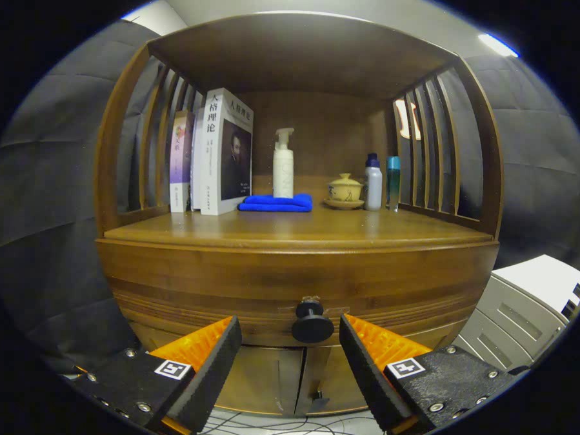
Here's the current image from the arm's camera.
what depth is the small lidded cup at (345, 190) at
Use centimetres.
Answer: 40.4 cm
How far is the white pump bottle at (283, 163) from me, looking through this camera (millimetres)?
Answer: 415 mm
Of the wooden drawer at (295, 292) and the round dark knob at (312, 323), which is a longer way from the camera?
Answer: The wooden drawer
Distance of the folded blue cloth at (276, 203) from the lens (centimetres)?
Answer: 38.3 cm
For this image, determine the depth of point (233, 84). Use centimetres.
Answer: 42.4 cm
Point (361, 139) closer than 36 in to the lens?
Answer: Yes
